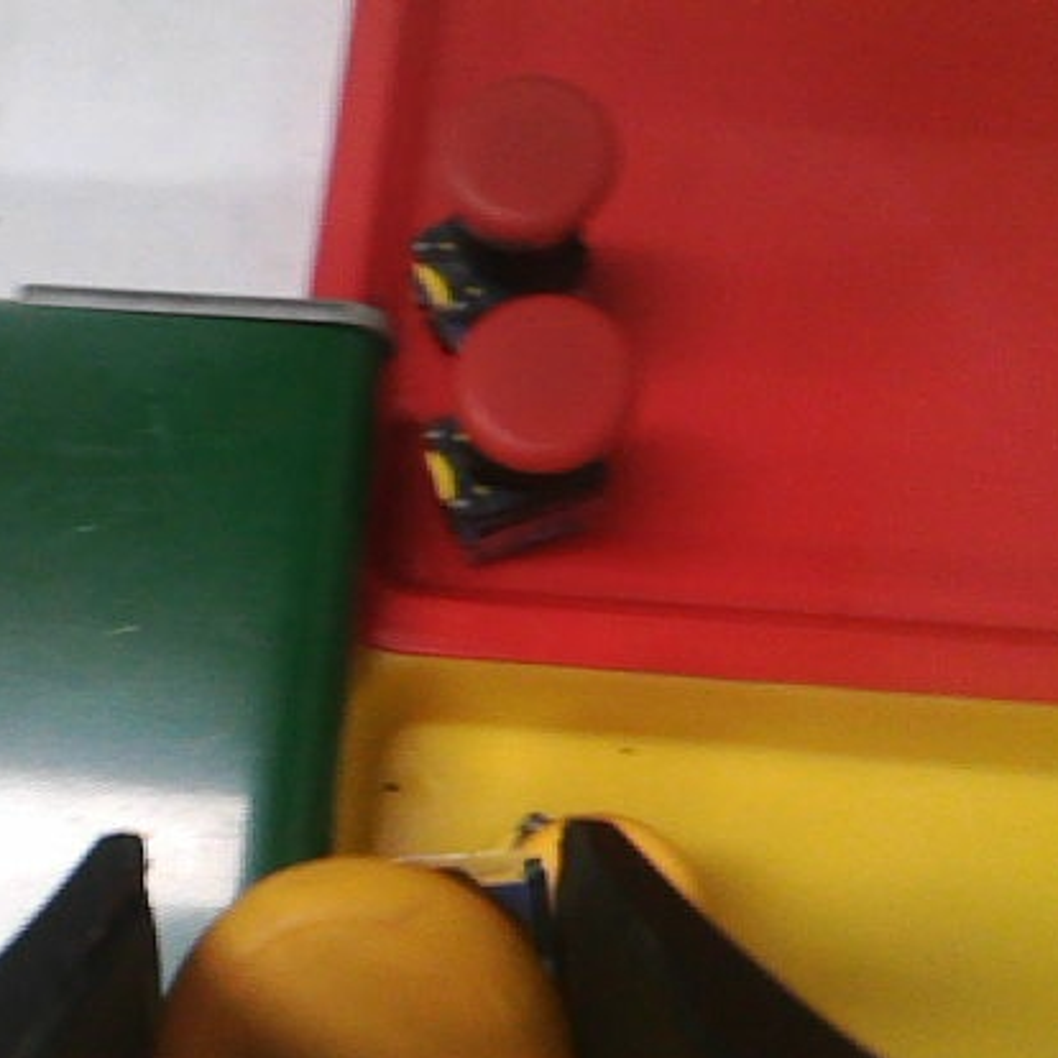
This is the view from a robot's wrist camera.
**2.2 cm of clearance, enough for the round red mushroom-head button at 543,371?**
No

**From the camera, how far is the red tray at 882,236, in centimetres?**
Its depth is about 34.5 cm.

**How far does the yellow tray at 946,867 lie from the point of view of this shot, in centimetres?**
I'd estimate 30.2 cm.

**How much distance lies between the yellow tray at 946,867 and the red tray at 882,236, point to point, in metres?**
It comes to 0.168 m.

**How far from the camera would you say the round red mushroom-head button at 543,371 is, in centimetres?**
Roughly 25.3 cm.

